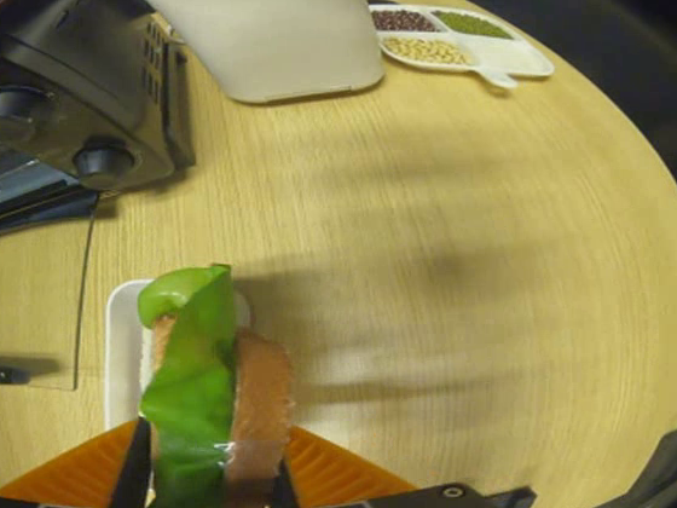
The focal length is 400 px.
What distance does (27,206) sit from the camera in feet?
0.797

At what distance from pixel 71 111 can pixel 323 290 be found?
18.5 centimetres

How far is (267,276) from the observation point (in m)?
0.248

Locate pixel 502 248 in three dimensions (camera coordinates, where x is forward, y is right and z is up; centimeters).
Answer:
(24.7, 11.0, 0.7)

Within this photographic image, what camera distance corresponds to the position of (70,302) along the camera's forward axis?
0.247 metres

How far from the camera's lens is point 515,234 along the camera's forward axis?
251 mm

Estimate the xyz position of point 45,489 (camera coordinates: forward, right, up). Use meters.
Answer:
(0.061, -0.068, -0.069)

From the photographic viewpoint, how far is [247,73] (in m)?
0.265

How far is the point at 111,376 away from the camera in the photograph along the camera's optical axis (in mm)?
172

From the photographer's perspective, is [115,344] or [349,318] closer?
[115,344]

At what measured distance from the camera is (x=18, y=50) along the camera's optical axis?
0.112m

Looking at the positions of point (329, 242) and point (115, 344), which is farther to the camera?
point (329, 242)

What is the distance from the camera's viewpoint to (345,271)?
246 millimetres

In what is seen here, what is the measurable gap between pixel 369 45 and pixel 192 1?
12.4cm

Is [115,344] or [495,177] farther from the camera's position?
[495,177]

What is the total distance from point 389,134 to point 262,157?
0.327ft

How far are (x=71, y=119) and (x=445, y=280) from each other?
0.774ft
